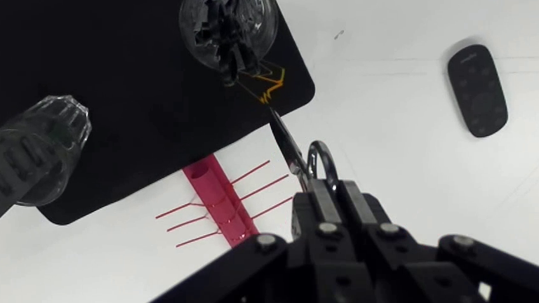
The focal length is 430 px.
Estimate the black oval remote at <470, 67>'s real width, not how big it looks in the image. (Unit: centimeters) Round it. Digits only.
5

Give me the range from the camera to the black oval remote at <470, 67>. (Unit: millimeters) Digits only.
495

